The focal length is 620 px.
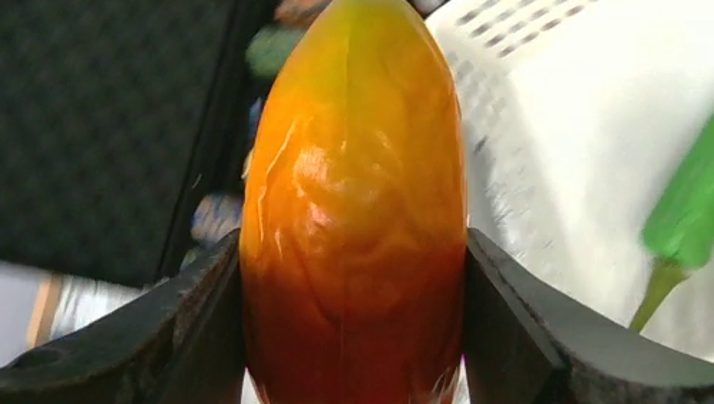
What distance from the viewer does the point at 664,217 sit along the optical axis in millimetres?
293

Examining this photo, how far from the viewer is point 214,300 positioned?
0.107 metres

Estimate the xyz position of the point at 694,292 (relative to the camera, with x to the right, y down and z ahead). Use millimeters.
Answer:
(167, 45, 307)

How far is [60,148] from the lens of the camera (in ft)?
1.610

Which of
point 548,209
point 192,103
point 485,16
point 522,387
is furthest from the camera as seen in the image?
point 192,103

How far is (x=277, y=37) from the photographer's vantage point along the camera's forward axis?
0.477m

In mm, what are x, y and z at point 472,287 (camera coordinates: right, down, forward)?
(23, 17, 123)

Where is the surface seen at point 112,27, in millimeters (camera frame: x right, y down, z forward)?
(-199, -142, 496)

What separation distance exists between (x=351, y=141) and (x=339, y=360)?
1.56 inches

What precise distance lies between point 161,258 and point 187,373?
458mm

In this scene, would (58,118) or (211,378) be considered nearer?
(211,378)

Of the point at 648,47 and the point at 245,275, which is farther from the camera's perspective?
the point at 648,47

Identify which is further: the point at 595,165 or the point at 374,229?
the point at 595,165

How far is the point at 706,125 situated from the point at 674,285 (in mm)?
79

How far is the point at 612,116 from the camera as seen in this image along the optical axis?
346 millimetres

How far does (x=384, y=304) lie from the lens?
0.111 m

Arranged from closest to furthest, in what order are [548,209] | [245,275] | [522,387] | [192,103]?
[522,387]
[245,275]
[548,209]
[192,103]

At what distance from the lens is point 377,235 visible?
10.7 cm

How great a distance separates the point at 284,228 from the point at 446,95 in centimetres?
4.0

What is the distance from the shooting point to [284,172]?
0.360 ft

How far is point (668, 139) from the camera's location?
1.068 ft

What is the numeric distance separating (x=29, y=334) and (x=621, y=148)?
66.2 centimetres

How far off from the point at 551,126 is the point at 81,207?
367 mm
